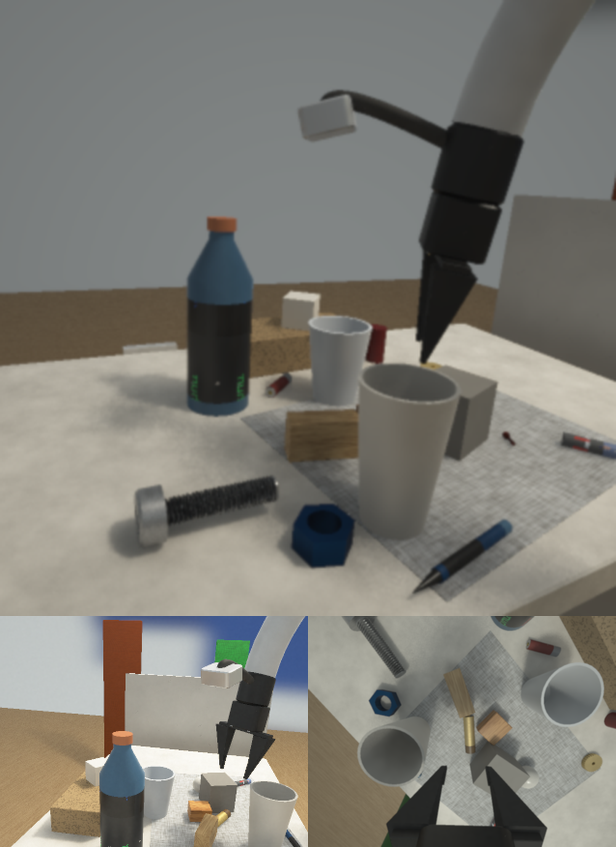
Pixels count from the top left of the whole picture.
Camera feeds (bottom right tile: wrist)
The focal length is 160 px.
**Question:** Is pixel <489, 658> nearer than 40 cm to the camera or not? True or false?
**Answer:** true

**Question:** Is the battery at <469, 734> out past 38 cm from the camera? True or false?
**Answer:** false

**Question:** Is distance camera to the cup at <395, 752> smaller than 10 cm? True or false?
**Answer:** false

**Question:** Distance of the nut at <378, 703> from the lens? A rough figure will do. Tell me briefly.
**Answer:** Close to 27 cm.

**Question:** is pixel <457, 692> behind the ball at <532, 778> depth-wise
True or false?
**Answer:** false

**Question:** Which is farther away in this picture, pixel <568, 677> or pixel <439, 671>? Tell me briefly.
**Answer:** Pixel <439, 671> is farther.

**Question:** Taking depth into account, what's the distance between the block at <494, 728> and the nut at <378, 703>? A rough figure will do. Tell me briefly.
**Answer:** My estimate is 19 cm.

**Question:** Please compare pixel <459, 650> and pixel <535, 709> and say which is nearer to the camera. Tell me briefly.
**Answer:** Pixel <535, 709>, by the look of it.

